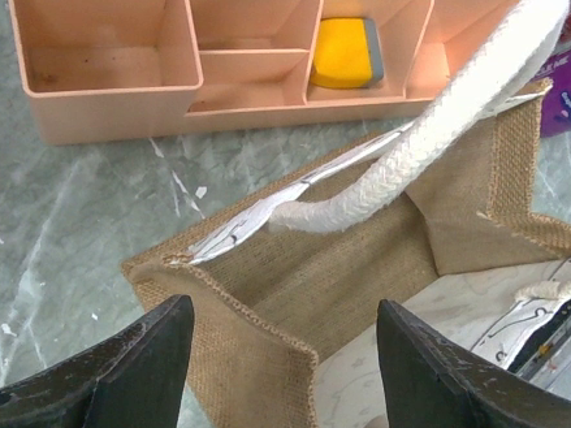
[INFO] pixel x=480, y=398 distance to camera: 7 cm
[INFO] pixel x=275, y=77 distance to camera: 35 cm
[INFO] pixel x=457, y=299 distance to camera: 33 cm
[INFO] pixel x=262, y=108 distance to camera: 33 cm
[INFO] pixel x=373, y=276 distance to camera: 38 cm
